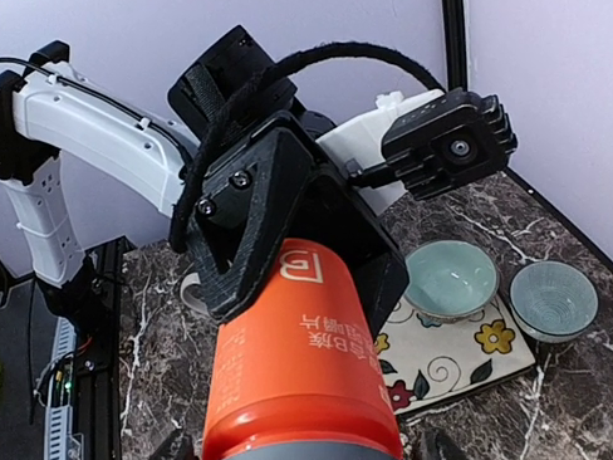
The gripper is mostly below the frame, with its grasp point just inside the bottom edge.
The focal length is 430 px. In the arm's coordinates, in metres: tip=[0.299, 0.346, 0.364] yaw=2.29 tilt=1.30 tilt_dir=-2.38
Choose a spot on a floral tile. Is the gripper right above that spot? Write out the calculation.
Floral tile: pixel (433, 363)
Where the gripper would land: (307, 452)
Offset right in the image: about 0.089 m
Offset up in the image: about 0.217 m
Image right, in the arm's axes = (cos(yaw), sin(yaw)) = (cos(2.29), sin(2.29)) = (-0.659, 0.752)
Image up, in the arm's axes = (-sin(yaw), cos(yaw)) = (-0.752, -0.659)
Move = offset right * image right + offset up * image up = 0.089 * (-0.659, 0.752) + 0.217 * (-0.752, -0.659) = (-0.222, -0.076) m
New position = tip + move = (0.299, 0.346) + (-0.222, -0.076) = (0.077, 0.270) m
Length of the move = sqrt((-0.222)^2 + (-0.076)^2) = 0.235 m
Lined up (within 0.02 m)? 0.235 >= 0.02, so no
